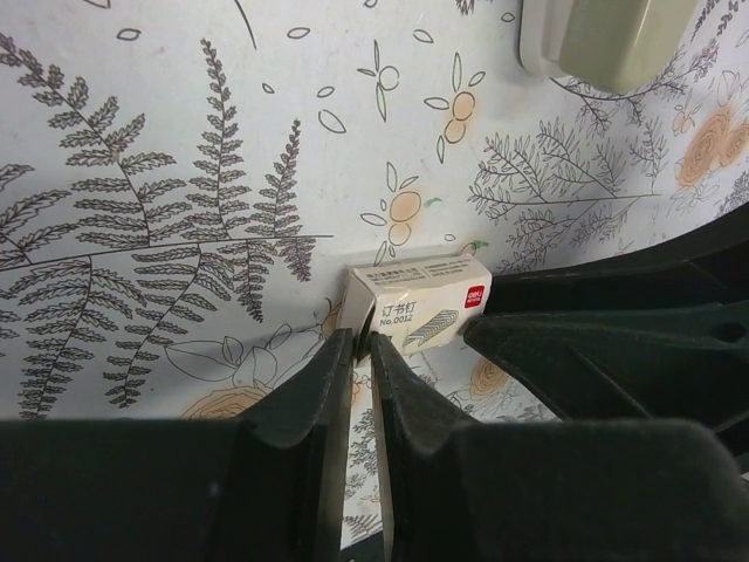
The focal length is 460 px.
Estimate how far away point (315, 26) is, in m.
0.110
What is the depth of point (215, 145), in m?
0.111
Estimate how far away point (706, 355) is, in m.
0.149
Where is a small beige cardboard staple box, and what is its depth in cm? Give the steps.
Position in the image: (419, 303)
Edges: (410, 262), (421, 352)
Size in the image = √((421 - 410)² + (352 - 262)²) = 91 px
Real size ≈ 3.2 cm
Distance from the camera = focal length × real size / size in the image = 460 × 3.2 / 91 = 16.2 cm
